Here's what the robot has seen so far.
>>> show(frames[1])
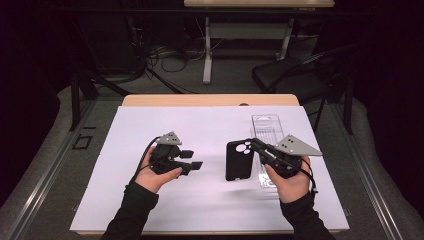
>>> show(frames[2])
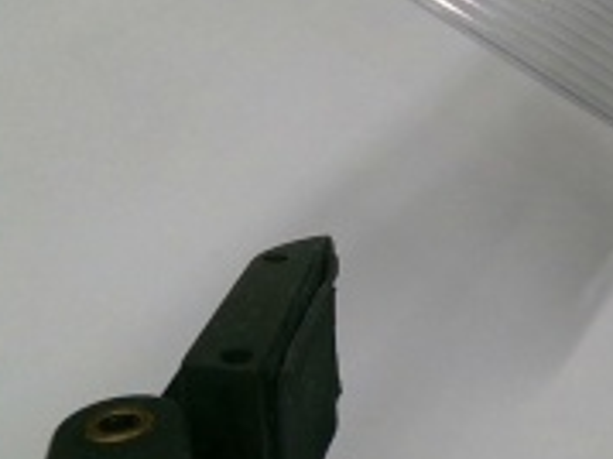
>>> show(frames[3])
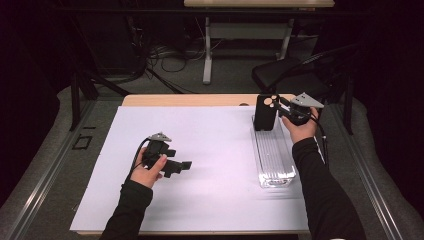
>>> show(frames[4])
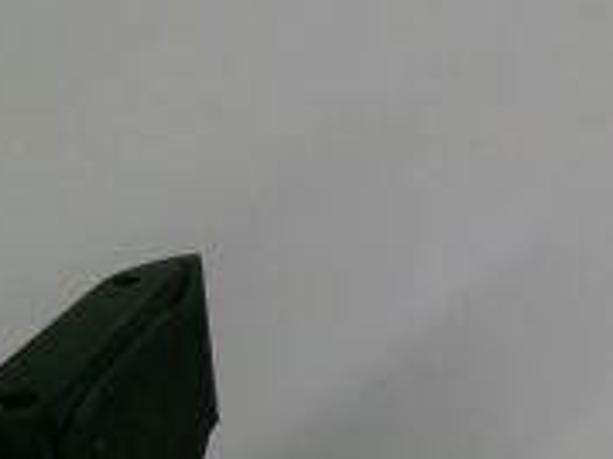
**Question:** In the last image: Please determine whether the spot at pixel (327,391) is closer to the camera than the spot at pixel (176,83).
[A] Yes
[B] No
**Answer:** A

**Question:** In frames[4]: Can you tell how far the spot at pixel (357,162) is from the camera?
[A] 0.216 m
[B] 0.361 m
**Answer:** A

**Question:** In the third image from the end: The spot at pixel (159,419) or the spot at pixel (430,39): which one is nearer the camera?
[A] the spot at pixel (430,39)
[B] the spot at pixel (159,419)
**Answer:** B

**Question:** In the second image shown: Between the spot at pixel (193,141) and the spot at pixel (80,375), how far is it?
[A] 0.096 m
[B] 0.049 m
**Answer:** A

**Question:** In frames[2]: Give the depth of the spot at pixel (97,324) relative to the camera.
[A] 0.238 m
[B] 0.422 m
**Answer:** A

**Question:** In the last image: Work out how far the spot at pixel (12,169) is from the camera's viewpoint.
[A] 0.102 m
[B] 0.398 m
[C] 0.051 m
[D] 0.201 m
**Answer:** D

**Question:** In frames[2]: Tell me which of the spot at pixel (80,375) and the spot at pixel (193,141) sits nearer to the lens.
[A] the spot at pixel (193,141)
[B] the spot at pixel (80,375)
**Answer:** B

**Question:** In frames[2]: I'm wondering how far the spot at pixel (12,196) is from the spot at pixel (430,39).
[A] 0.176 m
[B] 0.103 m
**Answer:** A

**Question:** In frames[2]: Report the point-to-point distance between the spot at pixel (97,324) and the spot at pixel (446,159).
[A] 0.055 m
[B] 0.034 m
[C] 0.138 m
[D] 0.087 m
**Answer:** C

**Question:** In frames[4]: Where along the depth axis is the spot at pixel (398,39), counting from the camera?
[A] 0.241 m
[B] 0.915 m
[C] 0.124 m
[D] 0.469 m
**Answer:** A

